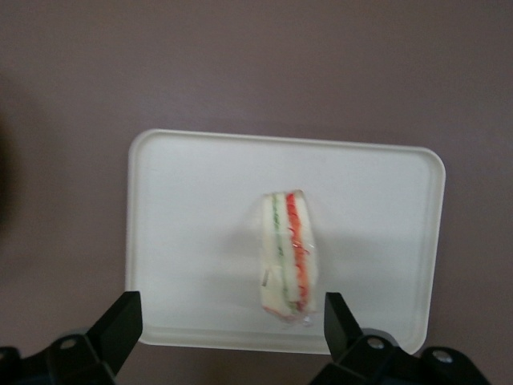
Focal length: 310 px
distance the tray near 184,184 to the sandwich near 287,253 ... 15.0 cm
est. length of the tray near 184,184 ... 39.0 cm
